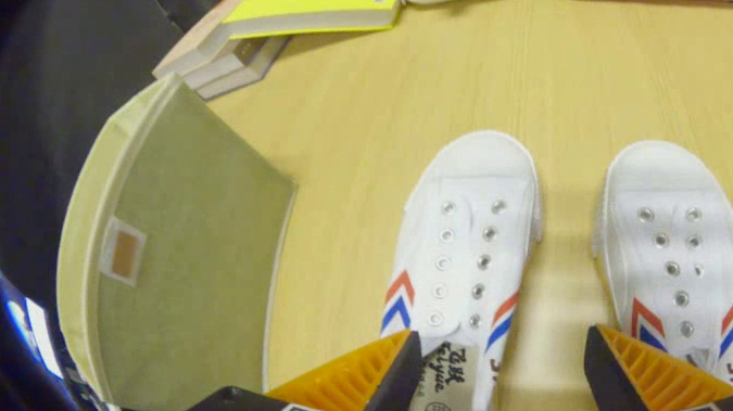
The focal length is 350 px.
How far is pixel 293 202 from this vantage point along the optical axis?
1.140ft

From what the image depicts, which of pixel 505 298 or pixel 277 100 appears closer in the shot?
pixel 505 298

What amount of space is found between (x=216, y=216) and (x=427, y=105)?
8.76 inches

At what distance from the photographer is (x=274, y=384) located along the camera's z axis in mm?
269

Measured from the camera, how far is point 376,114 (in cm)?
34.9

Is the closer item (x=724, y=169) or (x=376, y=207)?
(x=724, y=169)

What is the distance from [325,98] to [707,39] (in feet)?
1.472

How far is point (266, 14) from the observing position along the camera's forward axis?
1.345 feet

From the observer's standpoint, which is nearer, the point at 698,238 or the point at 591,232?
the point at 698,238

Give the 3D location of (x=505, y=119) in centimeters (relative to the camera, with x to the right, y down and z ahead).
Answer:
(11.3, -8.4, 26.9)

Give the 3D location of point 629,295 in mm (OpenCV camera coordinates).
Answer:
(121, 54, 128)

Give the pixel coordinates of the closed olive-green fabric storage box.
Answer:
(176, 260)

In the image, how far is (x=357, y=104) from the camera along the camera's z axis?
371 millimetres

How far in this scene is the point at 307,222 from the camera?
0.326 metres

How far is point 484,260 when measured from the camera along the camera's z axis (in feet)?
0.557

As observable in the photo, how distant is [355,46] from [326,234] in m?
0.306

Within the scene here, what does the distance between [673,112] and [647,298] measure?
193 millimetres

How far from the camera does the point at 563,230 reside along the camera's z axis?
0.658 ft
